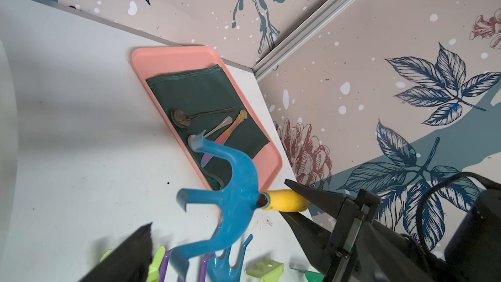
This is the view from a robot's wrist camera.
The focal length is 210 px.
Q: The yellow handle at (x=285, y=200) is where the dark green cloth at (x=199, y=90) has to end up. Which way does it move, left or right?
(A) right (B) left
A: A
Q: What is the depth of the dark green cloth at (x=199, y=90) relative to the yellow handle at (x=285, y=200), as seen from the camera: closer or farther?
(A) farther (B) closer
A: A
Q: To get the yellow handle at (x=285, y=200) onto the dark green cloth at (x=199, y=90), is the required image direction down or up?
(A) up (B) down
A: A
